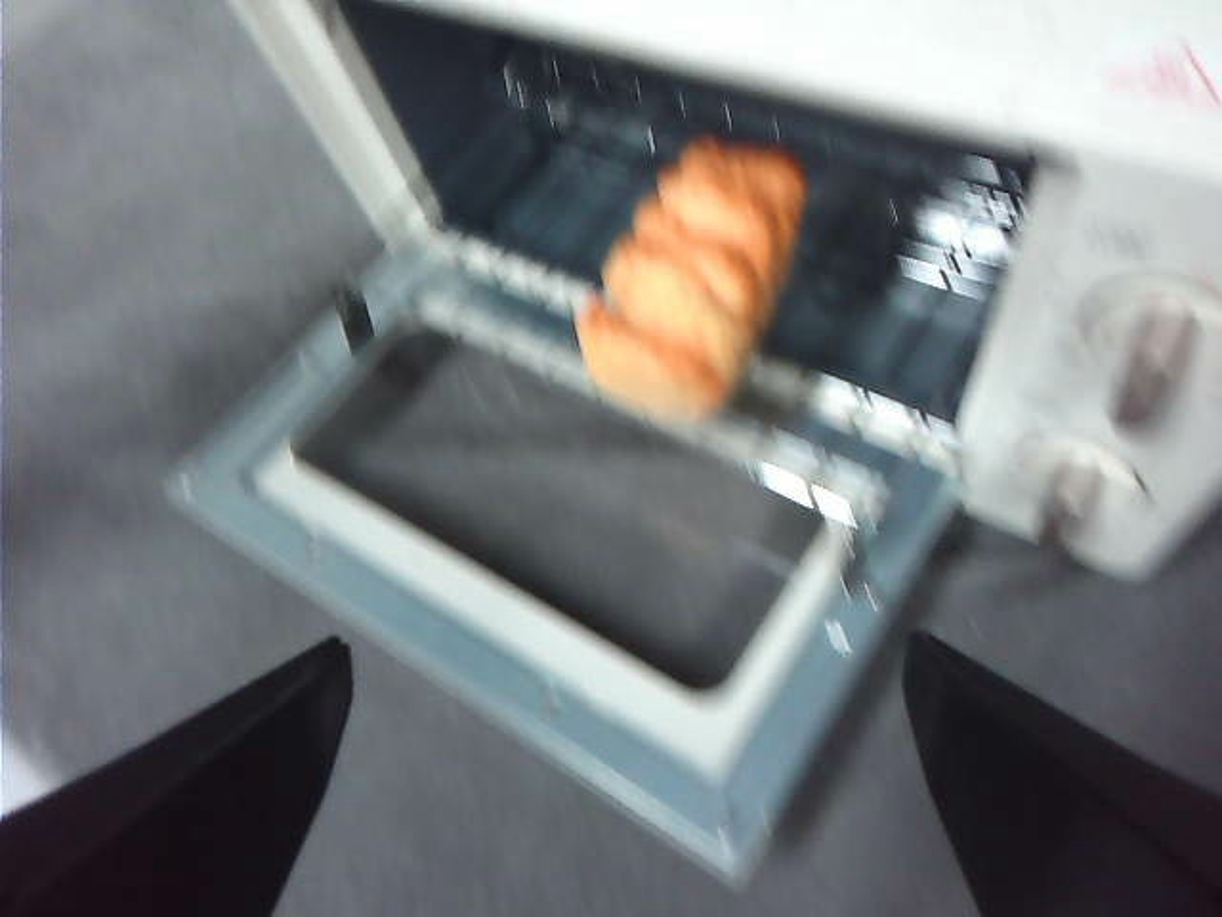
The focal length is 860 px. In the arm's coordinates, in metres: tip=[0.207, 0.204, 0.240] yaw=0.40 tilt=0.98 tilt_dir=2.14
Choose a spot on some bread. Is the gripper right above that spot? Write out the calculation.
Bread: at (692, 276)
Where the gripper would land: (774, 883)
Gap right in the image ≈ 0.000 m
Gap up in the image ≈ 0.164 m
Image right, in the arm's axes = (cos(yaw), sin(yaw)) = (cos(0.40), sin(0.40)) = (0.921, 0.389)
Image up, in the arm's axes = (-sin(yaw), cos(yaw)) = (-0.389, 0.921)
Move = gap right × image right + gap up × image up = 0.000 × (0.921, 0.389) + 0.164 × (-0.389, 0.921) = (-0.064, 0.151) m
Goal = tip + move = (0.207, 0.204) + (-0.064, 0.151) = (0.143, 0.355) m
Length of the move = √((-0.064)² + 0.151²) = 0.164 m
Lined up (within 0.02 m)? 0.164 ≥ 0.02, so no
